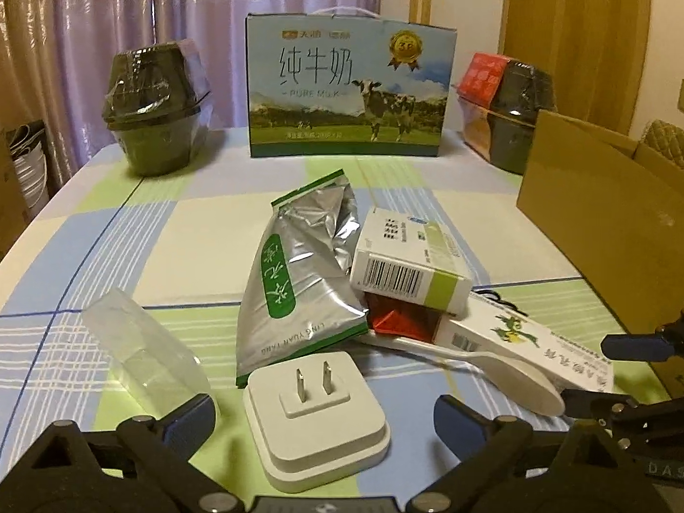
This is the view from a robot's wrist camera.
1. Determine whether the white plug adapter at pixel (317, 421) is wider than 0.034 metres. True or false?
True
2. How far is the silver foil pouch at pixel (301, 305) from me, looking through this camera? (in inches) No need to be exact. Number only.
8
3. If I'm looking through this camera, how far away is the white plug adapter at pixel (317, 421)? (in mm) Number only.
161
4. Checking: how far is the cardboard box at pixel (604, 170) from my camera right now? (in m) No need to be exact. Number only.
0.24
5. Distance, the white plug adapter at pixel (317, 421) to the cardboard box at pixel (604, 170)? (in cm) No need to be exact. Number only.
32
